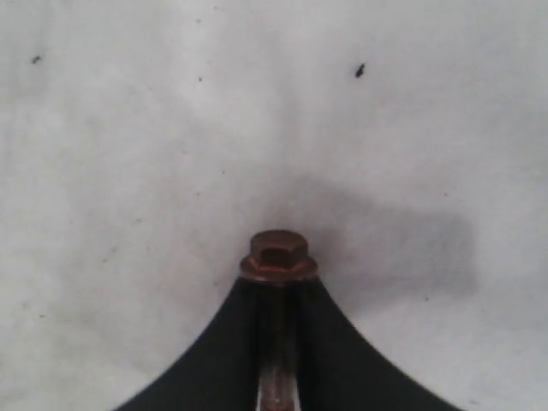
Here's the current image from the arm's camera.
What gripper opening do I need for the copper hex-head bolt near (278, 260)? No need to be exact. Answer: Around 2 cm, I'd say.
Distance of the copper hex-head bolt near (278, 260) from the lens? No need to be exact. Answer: It's about 11 cm away.
